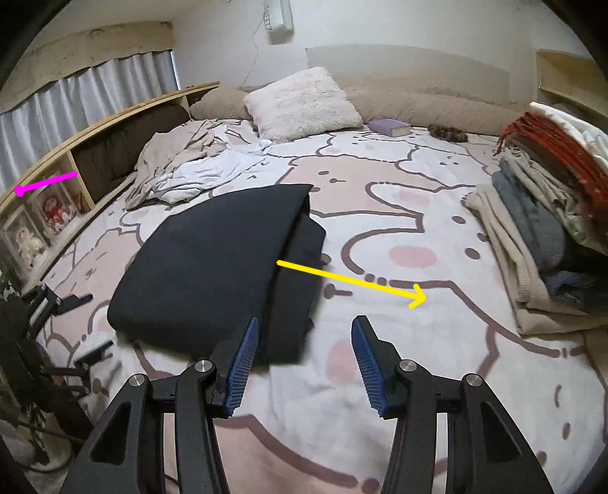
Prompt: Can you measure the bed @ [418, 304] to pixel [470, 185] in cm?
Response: 35.5cm

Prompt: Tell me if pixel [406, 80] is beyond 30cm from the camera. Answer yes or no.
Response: yes

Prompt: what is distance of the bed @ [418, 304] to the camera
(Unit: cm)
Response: 22.4cm

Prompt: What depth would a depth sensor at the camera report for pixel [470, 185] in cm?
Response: 39.1cm

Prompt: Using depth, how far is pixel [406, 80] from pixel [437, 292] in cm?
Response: 106.0cm

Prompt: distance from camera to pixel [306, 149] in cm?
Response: 64.9cm

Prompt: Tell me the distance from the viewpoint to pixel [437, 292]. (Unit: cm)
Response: 22.9cm

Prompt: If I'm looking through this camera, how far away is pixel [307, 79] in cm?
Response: 72.5cm

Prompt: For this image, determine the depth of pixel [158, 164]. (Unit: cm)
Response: 64.9cm

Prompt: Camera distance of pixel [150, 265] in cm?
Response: 25.1cm

